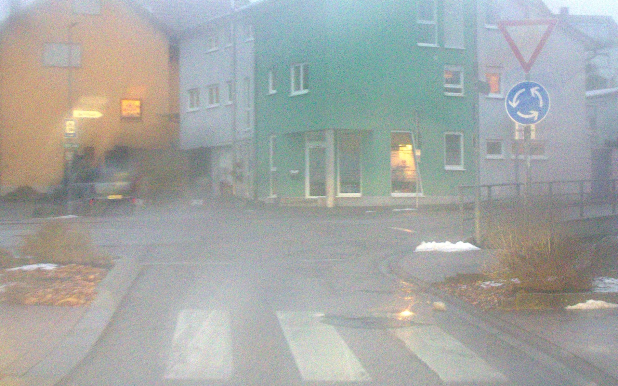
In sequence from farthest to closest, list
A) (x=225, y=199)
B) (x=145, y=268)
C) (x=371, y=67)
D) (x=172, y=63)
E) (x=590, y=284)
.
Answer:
1. (x=172, y=63)
2. (x=225, y=199)
3. (x=371, y=67)
4. (x=145, y=268)
5. (x=590, y=284)

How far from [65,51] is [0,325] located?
1928 inches

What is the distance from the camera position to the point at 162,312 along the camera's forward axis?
1204 centimetres

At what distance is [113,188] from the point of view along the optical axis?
1544 inches

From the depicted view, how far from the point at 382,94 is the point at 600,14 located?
93.9 feet

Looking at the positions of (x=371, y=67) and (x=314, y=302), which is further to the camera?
(x=371, y=67)

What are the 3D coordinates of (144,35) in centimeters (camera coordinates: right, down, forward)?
(-844, -806, 5999)

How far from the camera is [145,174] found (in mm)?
45885

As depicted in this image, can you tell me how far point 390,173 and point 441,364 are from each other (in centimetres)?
3491

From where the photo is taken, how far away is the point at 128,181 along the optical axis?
39422 millimetres

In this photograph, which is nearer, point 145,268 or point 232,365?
point 232,365

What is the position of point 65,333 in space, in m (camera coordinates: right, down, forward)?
(-2.17, 1.25, 10.43)

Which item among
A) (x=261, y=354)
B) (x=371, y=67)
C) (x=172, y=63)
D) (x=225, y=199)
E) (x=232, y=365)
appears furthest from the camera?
(x=172, y=63)

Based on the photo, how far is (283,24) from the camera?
46731 mm

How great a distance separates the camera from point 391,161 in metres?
44.1

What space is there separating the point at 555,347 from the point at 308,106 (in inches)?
1376

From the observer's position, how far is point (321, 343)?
10.1 m

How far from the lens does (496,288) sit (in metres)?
14.8

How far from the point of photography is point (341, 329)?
11.4m

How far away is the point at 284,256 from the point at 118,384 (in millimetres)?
12054

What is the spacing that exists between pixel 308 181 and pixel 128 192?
29.0 ft

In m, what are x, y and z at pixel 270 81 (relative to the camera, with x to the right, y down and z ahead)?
(-1.59, -4.53, 47.74)

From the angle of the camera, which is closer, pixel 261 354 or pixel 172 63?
pixel 261 354
